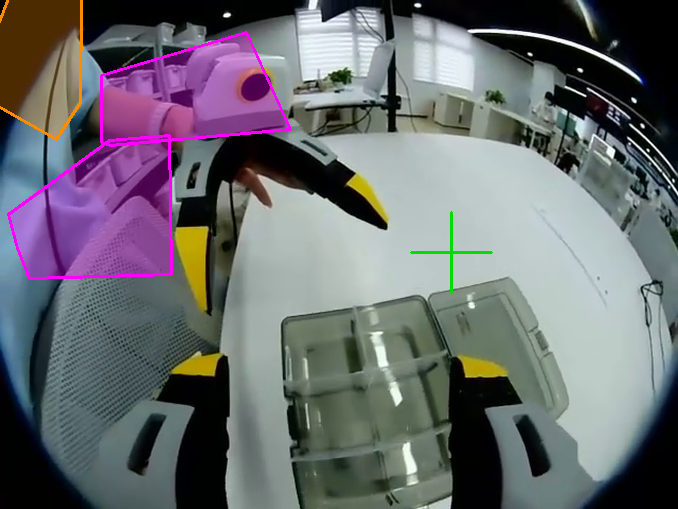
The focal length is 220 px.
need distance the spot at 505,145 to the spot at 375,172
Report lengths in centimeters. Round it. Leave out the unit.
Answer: 71
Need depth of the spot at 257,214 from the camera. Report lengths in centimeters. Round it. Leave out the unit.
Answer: 35
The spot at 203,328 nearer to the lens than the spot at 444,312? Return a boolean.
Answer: false
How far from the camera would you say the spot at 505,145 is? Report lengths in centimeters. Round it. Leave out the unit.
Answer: 64
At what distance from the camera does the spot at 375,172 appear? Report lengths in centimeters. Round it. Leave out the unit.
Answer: 42
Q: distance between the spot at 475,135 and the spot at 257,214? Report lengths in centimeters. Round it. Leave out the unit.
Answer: 392
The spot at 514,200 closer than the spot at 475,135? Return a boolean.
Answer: true
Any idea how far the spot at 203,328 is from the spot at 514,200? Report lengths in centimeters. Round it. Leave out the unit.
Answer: 57
